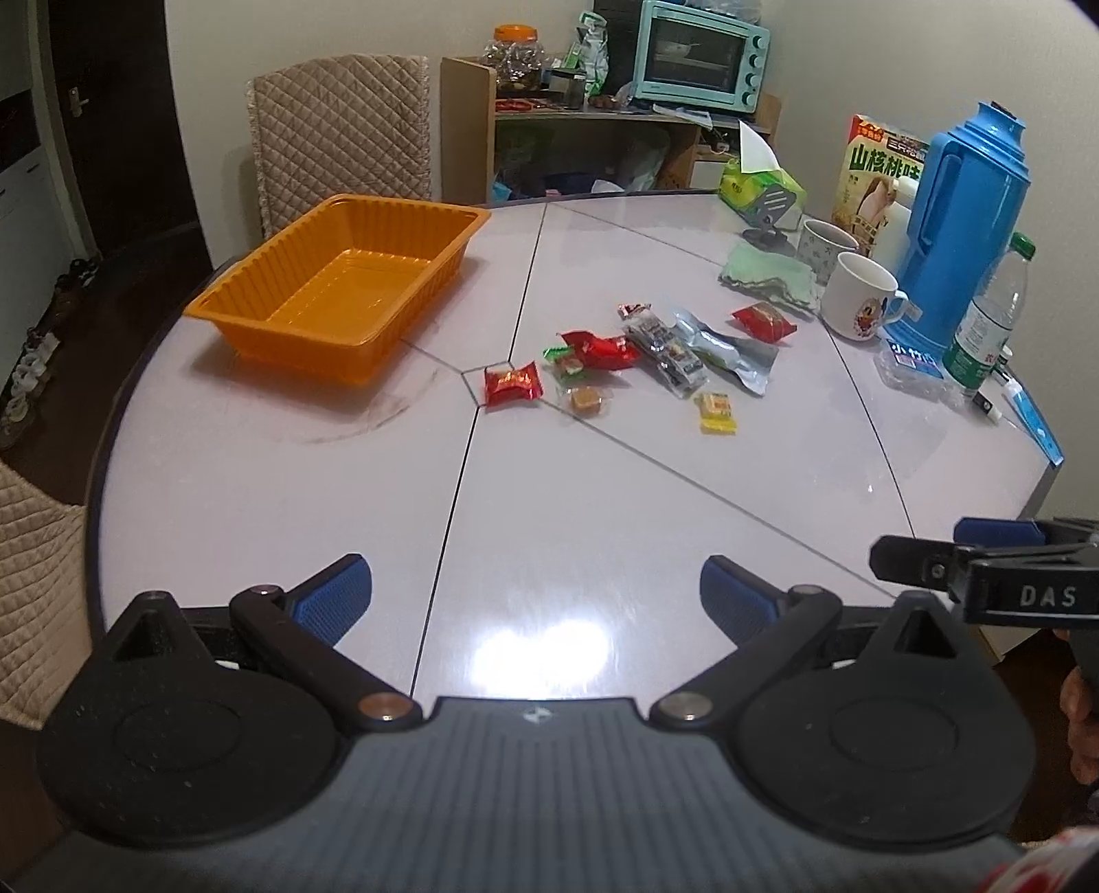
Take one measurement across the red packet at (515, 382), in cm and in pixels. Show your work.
Actual size ~ 4.6 cm
Opposite edges: (484, 388), (539, 378)
Size in the image = sqrt((539 - 484)**2 + (388 - 378)**2) = 56 px
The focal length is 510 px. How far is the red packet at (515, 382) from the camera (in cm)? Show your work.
Distance = focal length * actual size / size in the image = 510 * 4.6 / 56 = 41.9 cm
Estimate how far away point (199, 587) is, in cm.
28.1
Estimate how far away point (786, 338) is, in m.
0.518
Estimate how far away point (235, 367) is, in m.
0.429
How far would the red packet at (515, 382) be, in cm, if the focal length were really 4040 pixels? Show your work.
Distance = focal length * actual size / size in the image = 4040 * 4.6 / 56 = 331.9 cm
